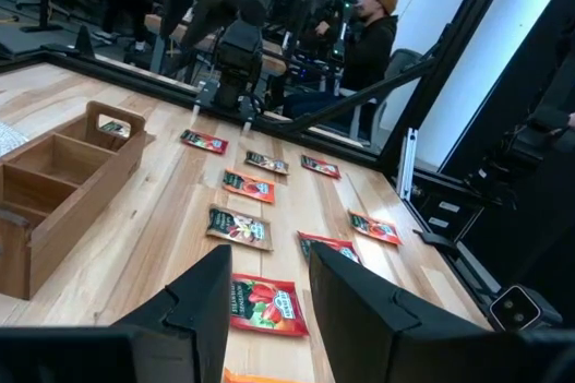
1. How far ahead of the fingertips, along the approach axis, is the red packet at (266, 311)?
156 mm.
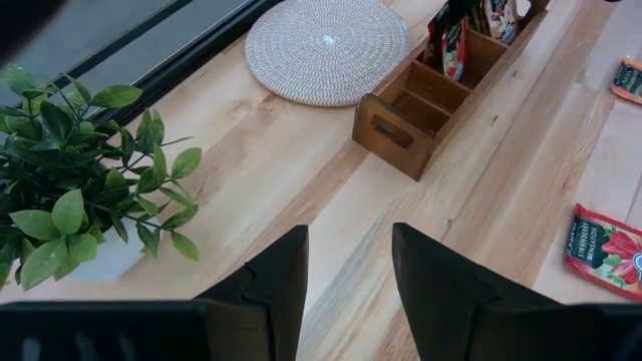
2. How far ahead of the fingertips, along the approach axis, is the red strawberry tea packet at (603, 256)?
133 mm.
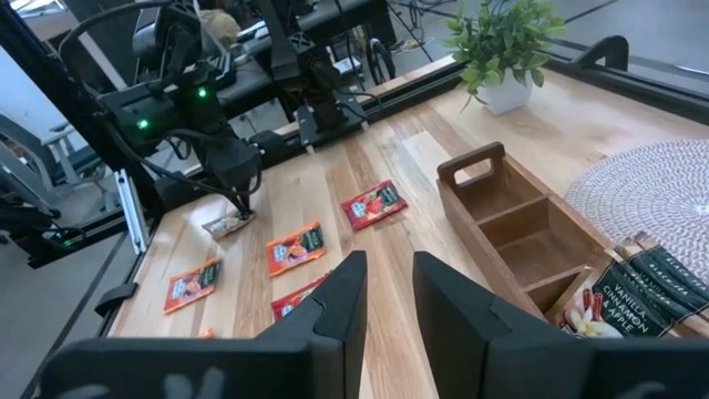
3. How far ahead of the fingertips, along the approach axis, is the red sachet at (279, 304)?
225 mm.
